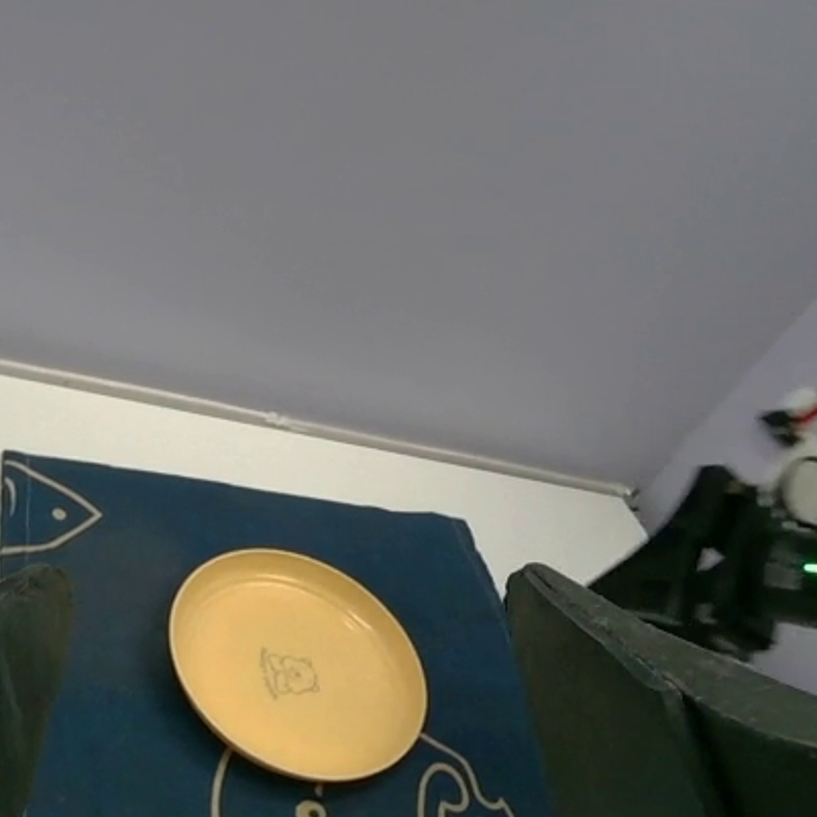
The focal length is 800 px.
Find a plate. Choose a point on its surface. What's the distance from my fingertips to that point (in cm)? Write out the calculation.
Where the fingertips would meet: pixel (288, 577), depth ≈ 14.9 cm
Plate: pixel (298, 667), depth ≈ 58.8 cm
Forward = object depth − fingertip depth = 58.8 − 14.9 = 43.9 cm
Right of the fingertips ≈ -1.0 cm
Down from the fingertips ≈ 11.4 cm
Straight-line distance = √(forward² + right² + down²) = √(43.9² + (-1.0)² + 11.4²) = 45.4 cm
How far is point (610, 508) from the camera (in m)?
1.00
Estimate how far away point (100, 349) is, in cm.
75.4
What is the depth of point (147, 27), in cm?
57.7
